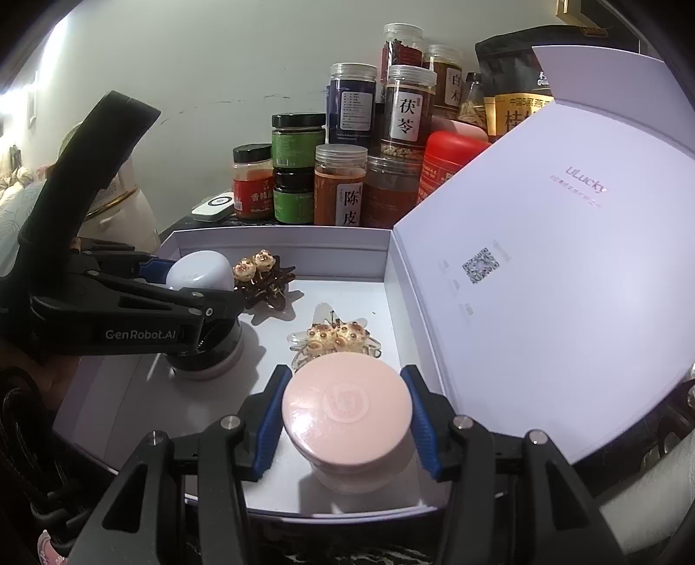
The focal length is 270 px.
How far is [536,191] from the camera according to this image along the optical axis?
0.12 metres

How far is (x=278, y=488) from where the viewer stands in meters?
0.12

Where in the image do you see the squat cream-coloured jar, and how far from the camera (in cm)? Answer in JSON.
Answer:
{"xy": [348, 409], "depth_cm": 9.3}

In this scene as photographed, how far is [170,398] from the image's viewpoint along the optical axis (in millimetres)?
156

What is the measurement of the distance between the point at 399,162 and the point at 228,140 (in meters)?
0.38

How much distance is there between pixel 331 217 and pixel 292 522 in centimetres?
29.0

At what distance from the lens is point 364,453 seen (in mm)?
80

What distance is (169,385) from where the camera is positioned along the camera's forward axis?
0.538 ft

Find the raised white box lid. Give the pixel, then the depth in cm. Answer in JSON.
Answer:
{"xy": [543, 260], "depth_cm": 10.4}

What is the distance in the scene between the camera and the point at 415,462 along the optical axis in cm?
13.8

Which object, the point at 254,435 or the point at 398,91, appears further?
the point at 398,91

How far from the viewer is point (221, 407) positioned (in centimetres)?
15.8

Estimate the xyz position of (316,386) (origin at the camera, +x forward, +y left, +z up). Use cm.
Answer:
(10.0, 1.1, -3.3)

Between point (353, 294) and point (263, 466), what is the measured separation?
0.20 m

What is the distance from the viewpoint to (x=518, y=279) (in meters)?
0.11

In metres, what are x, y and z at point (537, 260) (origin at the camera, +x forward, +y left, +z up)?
(0.107, -0.096, 0.020)

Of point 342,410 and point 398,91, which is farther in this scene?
point 398,91

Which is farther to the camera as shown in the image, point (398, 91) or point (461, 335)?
point (398, 91)

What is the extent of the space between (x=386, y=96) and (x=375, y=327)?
10.56 inches
